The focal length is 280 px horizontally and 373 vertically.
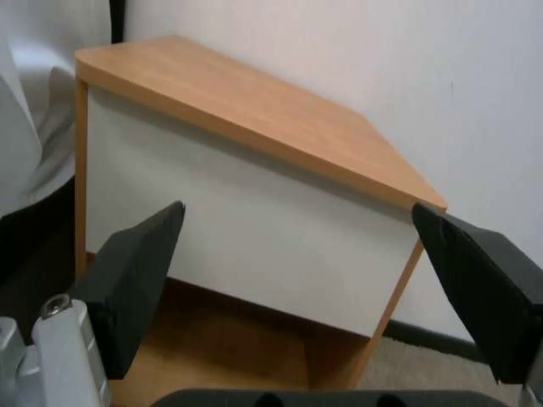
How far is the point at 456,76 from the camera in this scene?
56.6 centimetres

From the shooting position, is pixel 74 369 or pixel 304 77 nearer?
pixel 74 369

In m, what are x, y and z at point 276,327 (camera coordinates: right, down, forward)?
(0.009, 0.203, 0.607)

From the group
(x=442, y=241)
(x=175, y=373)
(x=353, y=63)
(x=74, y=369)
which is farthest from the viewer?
(x=353, y=63)

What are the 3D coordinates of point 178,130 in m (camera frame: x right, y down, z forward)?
(-0.089, -0.052, 0.263)

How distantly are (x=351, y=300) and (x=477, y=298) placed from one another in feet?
0.89

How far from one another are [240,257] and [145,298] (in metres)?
0.23

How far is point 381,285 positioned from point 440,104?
412mm

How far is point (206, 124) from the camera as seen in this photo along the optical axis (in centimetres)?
25.1

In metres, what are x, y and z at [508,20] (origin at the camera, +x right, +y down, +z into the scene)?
(0.456, -0.265, 0.531)

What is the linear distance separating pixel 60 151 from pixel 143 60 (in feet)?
0.45

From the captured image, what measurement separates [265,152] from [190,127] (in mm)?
73

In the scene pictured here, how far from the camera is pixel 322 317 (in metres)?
0.35

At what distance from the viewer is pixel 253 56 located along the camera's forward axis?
0.55m

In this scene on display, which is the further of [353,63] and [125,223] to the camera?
[353,63]

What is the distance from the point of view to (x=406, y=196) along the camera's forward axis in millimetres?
277

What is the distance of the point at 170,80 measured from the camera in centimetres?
27.8

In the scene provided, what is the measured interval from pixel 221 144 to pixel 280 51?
33.8 centimetres

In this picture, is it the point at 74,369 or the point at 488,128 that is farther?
the point at 488,128

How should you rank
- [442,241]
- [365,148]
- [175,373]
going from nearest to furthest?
[442,241] < [365,148] < [175,373]

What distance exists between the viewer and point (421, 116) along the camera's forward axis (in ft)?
1.95

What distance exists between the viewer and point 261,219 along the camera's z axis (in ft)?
0.97

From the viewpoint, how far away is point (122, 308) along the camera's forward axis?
77mm
